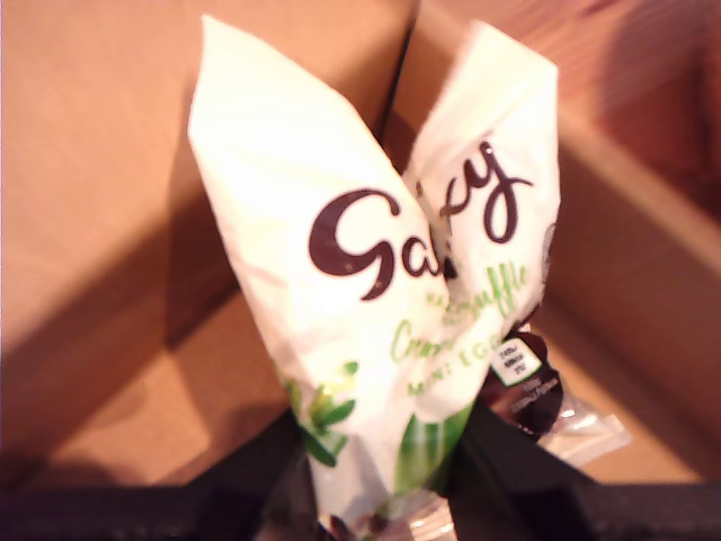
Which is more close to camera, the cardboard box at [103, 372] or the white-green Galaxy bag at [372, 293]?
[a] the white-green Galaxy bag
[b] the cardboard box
[a] the white-green Galaxy bag
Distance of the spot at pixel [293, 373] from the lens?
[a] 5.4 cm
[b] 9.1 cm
[b] 9.1 cm
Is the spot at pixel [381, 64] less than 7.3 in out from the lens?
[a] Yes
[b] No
[a] Yes
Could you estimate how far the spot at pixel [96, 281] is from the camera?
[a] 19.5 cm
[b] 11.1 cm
[b] 11.1 cm
